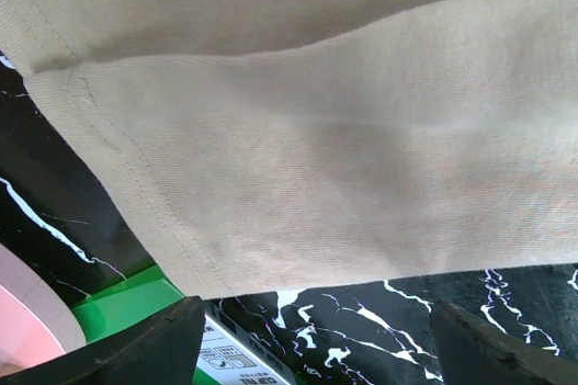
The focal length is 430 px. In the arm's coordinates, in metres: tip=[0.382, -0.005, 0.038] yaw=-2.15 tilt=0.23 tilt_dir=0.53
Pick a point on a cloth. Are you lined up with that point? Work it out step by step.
Cloth: pixel (283, 137)
Going straight down, the gripper lands at: (327, 276)
Offset right in the picture ≈ -0.016 m
Offset up in the picture ≈ 0.053 m
Picture right, in the arm's axes = (cos(yaw), sin(yaw)) = (cos(-2.15), sin(-2.15)) = (-0.547, -0.837)
Picture up, in the arm's axes = (-sin(yaw), cos(yaw)) = (0.837, -0.547)
Move = offset right × picture right + offset up × picture up = -0.016 × (-0.547, -0.837) + 0.053 × (0.837, -0.547) = (0.053, -0.016) m
Goal = tip + move = (0.382, -0.005) + (0.053, -0.016) = (0.435, -0.021) m
Length of the move = √(0.053² + (-0.016)²) = 0.055 m
Lined up (within 0.02 m)? 0.055 ≥ 0.02, so no
